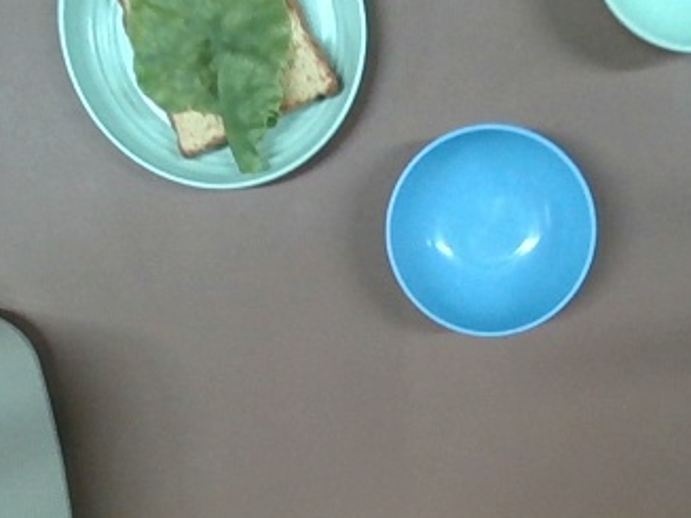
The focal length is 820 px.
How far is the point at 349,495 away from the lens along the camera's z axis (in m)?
0.623

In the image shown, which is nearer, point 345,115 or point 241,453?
point 345,115

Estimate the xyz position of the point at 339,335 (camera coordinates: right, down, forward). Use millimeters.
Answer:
(-4, 57, 605)

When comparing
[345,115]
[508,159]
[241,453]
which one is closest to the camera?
[508,159]

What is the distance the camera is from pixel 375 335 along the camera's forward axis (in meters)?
0.601

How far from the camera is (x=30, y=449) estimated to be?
0.588 meters

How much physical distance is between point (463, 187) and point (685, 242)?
0.163 meters

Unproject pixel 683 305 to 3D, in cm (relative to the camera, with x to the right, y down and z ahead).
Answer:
(24.3, 3.2, 56.7)

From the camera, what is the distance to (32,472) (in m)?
0.587

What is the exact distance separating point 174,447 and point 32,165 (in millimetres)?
226

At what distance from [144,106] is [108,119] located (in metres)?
0.025

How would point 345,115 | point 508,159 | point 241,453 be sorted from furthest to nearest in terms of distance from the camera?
point 241,453 → point 345,115 → point 508,159

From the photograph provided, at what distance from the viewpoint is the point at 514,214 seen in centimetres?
55.8

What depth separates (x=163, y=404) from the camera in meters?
0.630

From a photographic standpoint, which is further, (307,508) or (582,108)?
(307,508)

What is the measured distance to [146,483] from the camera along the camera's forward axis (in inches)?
25.31

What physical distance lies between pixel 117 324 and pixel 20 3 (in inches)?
8.83

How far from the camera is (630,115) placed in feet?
1.818

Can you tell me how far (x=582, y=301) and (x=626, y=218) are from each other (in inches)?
2.58

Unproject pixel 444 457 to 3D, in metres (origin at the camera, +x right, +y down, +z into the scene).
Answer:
(0.076, 0.151, 0.608)

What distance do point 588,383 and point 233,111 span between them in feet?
1.023

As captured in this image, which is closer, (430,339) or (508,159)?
(508,159)

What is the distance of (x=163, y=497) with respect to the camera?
0.643 metres
